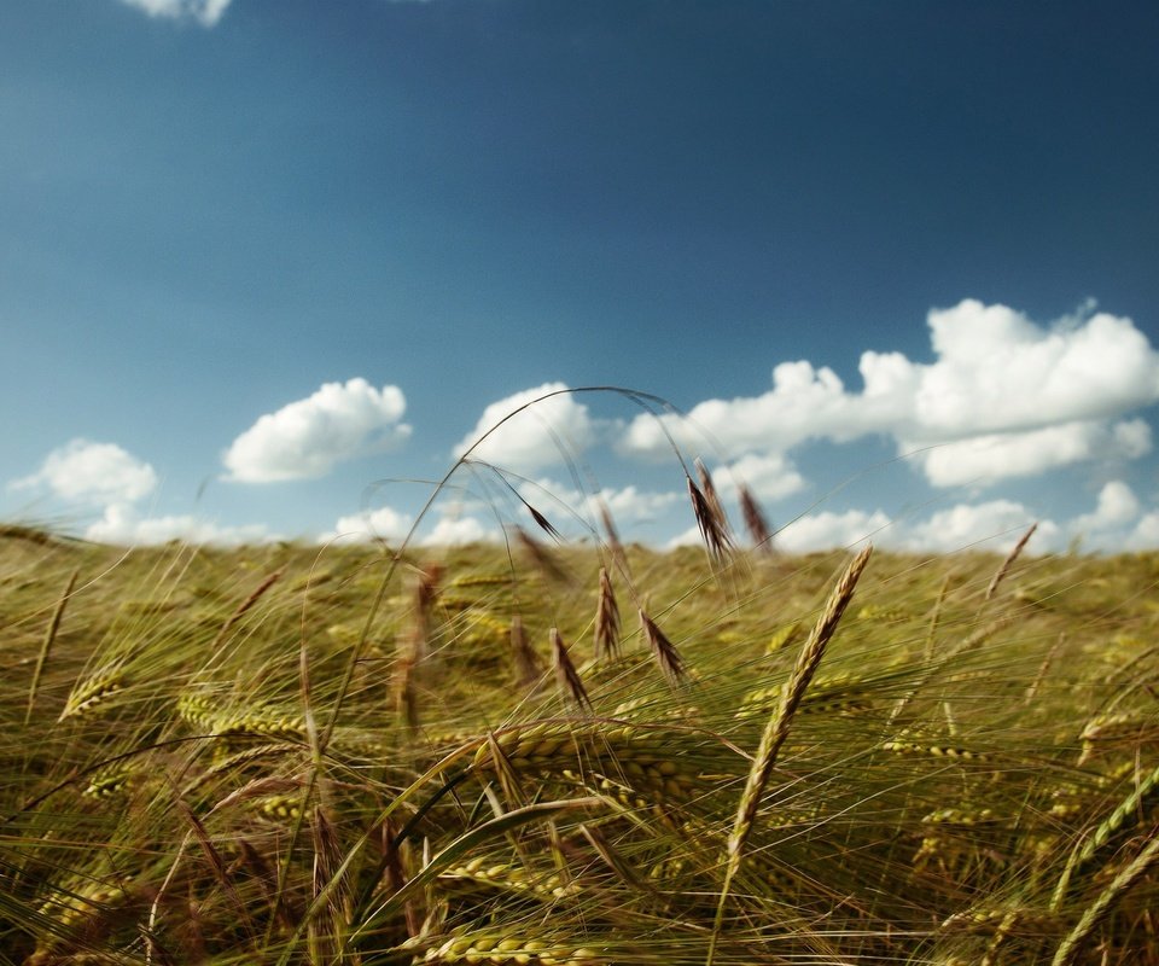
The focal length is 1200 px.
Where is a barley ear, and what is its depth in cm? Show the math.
Pixel: (48, 645)
Edges: (24, 722), (77, 568)
Apparent size = sqrt((77 - 24)**2 + (722 - 568)**2) = 163 px
Real size ~ 9.2 cm
Distance = focal length * real size / apparent size = 1200 * 9.2 / 163 = 67.7 cm
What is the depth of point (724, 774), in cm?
49.7
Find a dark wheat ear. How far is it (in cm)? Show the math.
Pixel: (606, 620)
Edges: (606, 568), (607, 659)
Apparent size = sqrt((607 - 606)**2 + (659 - 568)**2) = 91 px
Real size ~ 3.5 cm
Distance = focal length * real size / apparent size = 1200 * 3.5 / 91 = 46.2 cm
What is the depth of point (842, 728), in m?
0.556
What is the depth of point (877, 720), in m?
0.556
